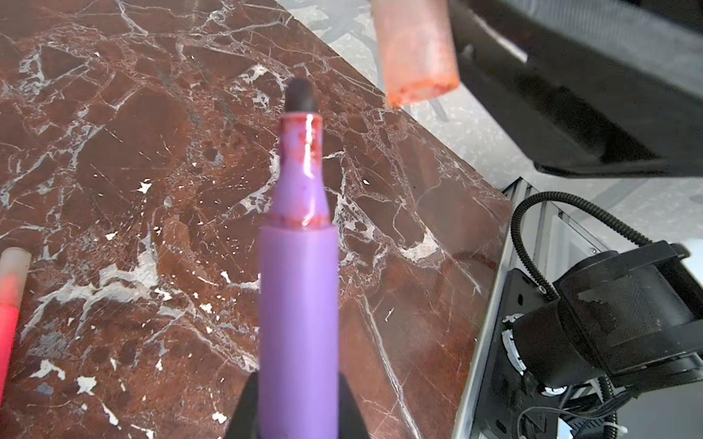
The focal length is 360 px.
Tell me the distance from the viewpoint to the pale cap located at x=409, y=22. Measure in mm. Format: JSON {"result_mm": 73}
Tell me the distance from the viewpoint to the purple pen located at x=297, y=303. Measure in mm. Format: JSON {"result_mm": 61}
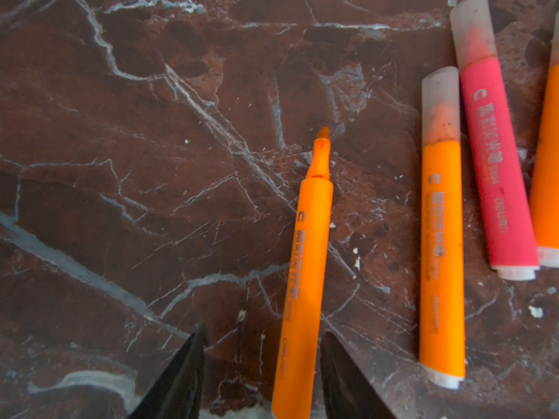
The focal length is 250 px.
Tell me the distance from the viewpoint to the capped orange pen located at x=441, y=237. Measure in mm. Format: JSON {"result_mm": 113}
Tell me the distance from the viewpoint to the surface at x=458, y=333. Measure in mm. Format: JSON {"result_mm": 107}
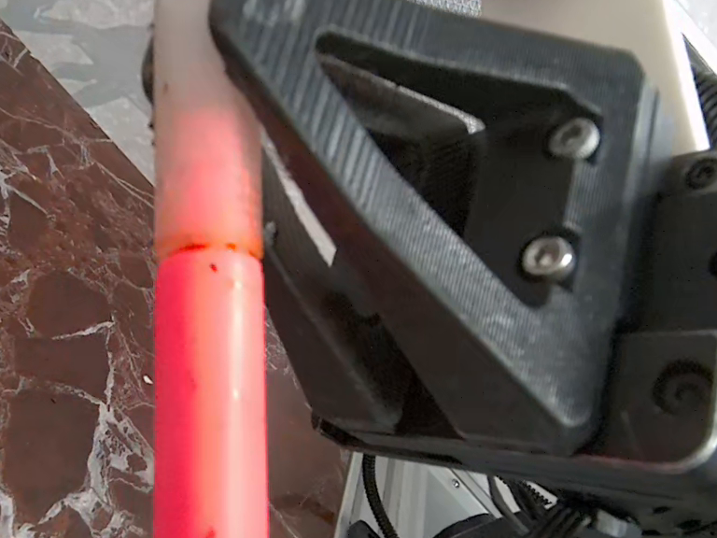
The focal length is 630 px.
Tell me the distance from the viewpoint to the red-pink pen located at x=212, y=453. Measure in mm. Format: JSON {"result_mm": 74}
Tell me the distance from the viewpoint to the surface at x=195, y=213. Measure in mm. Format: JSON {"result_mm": 80}
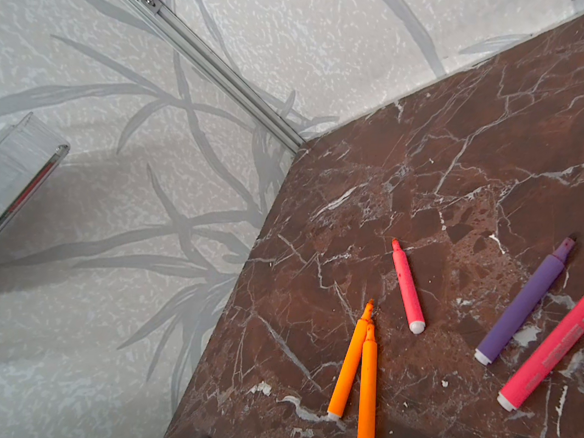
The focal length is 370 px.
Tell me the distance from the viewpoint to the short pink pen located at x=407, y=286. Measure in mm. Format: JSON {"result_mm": 368}
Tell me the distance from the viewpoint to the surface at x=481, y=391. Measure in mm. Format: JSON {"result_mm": 266}
